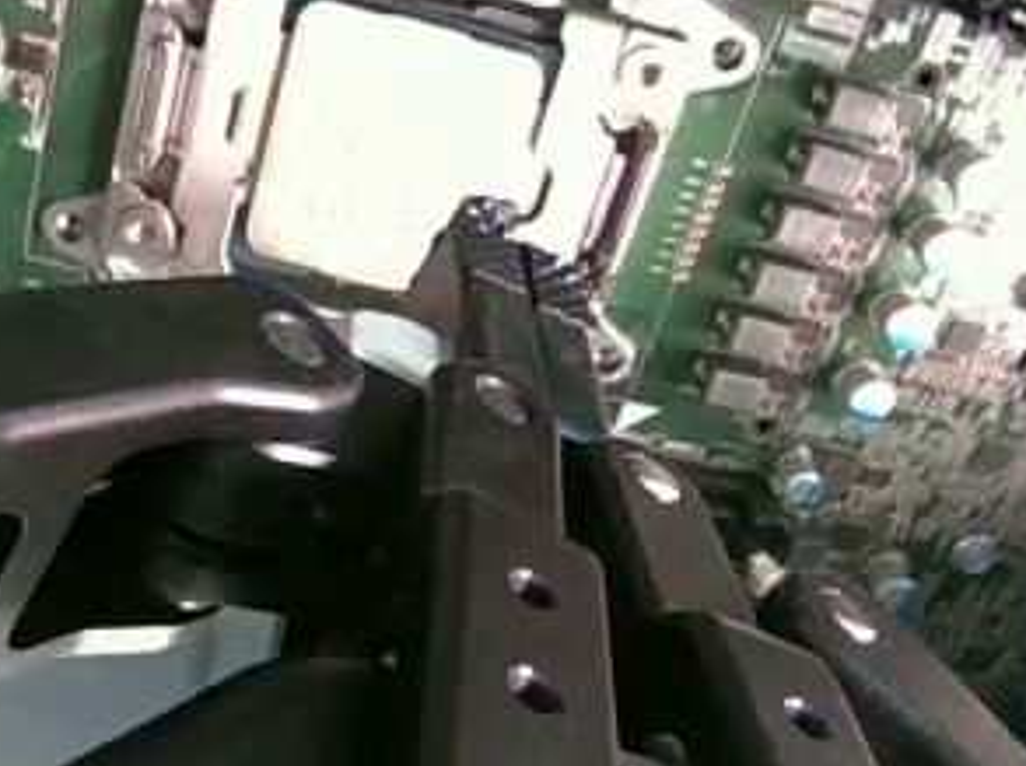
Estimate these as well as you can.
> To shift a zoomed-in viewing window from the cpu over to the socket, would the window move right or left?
Left
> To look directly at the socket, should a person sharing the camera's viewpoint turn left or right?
Left
